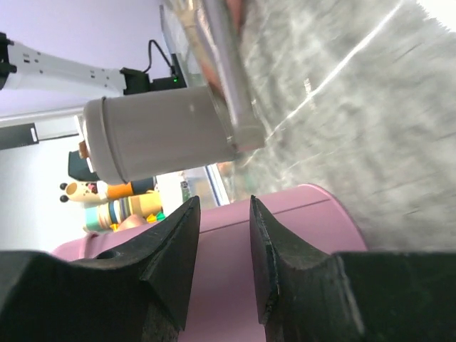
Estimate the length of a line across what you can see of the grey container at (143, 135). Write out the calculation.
Actual size: about 9.6 cm
Edge pixels: (149, 93), (166, 172)
Size in pixels = sqrt((166 - 149)^2 + (172 - 93)^2) = 81 px
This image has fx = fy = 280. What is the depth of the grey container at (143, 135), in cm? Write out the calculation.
Depth = focal length * actual size / size in pixels = 280 * 9.6 / 81 = 33.2 cm
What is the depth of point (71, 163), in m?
2.971
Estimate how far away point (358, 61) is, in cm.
13.0
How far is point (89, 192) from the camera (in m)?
2.915
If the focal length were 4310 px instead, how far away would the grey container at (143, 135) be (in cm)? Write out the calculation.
Depth = focal length * actual size / size in pixels = 4310 * 9.6 / 81 = 510.8 cm
